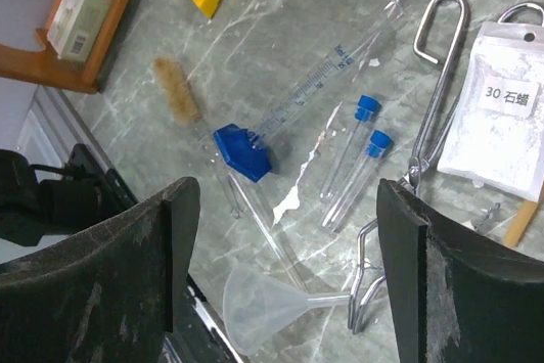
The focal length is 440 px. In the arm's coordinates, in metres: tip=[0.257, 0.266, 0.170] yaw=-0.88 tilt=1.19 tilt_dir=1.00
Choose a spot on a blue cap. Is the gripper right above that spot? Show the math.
Blue cap: at (367, 105)
Spot straight below the gripper: (457, 208)
Error right in the picture ~ -0.054 m
Error up in the picture ~ 0.072 m
Picture right, in the arm's axes = (cos(yaw), sin(yaw)) = (cos(-0.88), sin(-0.88)) = (0.637, -0.771)
Picture up, in the arm's axes = (-sin(yaw), cos(yaw)) = (0.771, 0.637)
Move = error right * picture right + error up * picture up = -0.054 * (0.637, -0.771) + 0.072 * (0.771, 0.637) = (0.021, 0.087) m
Goal = tip + move = (0.257, 0.266) + (0.021, 0.087) = (0.278, 0.353) m
Length of the move = sqrt(0.021**2 + 0.087**2) = 0.089 m
Lined up (within 0.02 m)? 0.089 >= 0.02, so no
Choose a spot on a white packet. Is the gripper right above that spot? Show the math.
White packet: at (527, 56)
Spot straight below the gripper: (457, 208)
Error right in the picture ~ 0.051 m
Error up in the picture ~ 0.082 m
Picture right, in the arm's axes = (cos(yaw), sin(yaw)) = (cos(-0.88), sin(-0.88)) = (0.637, -0.771)
Picture up, in the arm's axes = (-sin(yaw), cos(yaw)) = (0.771, 0.637)
Move = error right * picture right + error up * picture up = 0.051 * (0.637, -0.771) + 0.082 * (0.771, 0.637) = (0.096, 0.013) m
Goal = tip + move = (0.257, 0.266) + (0.096, 0.013) = (0.353, 0.279) m
Length of the move = sqrt(0.096**2 + 0.013**2) = 0.097 m
Lined up (within 0.02 m)? 0.097 >= 0.02, so no
